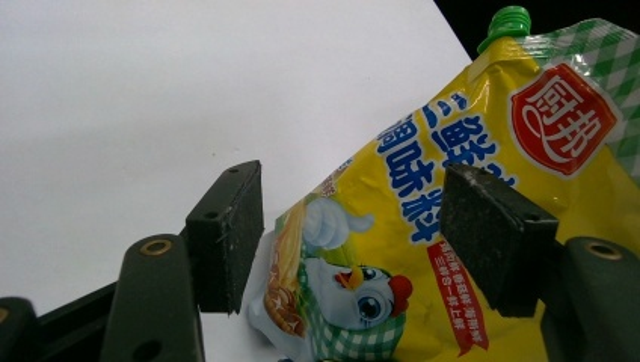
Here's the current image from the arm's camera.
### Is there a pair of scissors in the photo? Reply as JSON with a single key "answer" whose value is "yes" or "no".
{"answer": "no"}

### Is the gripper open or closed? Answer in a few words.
The gripper is open

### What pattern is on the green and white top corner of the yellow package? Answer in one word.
Checkered

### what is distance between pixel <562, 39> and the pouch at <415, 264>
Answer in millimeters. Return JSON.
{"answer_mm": 106}

